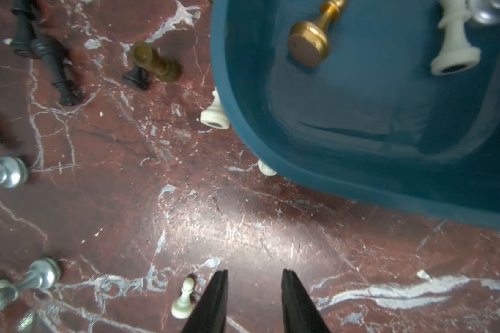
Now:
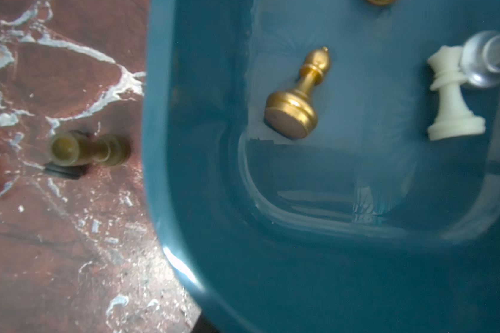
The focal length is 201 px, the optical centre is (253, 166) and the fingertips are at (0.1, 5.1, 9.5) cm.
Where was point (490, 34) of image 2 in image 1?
out of view
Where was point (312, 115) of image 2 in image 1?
[326, 44]
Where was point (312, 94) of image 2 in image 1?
[328, 30]
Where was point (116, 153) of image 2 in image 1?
[172, 70]
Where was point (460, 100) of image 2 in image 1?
[461, 33]
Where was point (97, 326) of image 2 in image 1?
[152, 206]
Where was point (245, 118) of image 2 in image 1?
[273, 55]
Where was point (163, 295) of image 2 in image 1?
[200, 188]
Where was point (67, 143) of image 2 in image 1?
[143, 50]
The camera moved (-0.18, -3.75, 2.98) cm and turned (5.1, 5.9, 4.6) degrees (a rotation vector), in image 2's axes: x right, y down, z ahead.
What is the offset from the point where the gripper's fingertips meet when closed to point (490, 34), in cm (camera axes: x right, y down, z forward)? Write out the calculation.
Match in image 1: out of view, so can't triangulate
Depth by eye ≈ 9.2 cm
Right of the camera ≈ 11.0 cm
Down from the camera ≈ -5.6 cm
Offset = (right, down, depth) − fingertips = (11.0, -5.6, 9.2) − (0.1, 5.1, 9.5) = (10.9, -10.7, -0.3) cm
Is that point where the fingertips would close? no
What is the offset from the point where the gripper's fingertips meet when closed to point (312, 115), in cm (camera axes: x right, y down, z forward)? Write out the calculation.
Match in image 1: (326, 44)
Lens distortion: small, but non-square pixels can throw off triangulation
Depth by eye ≈ 9.0 cm
Right of the camera = (x − centre x) × depth ÷ focal length = (312 − 253) × 9.0 ÷ 201 = 2.6 cm
Down from the camera = (y − centre y) × depth ÷ focal length = (115 − 166) × 9.0 ÷ 201 = -2.3 cm
Offset = (right, down, depth) − fingertips = (2.6, -2.3, 9.0) − (0.1, 5.1, 9.5) = (2.5, -7.4, -0.5) cm
Is that point where the fingertips would close? no
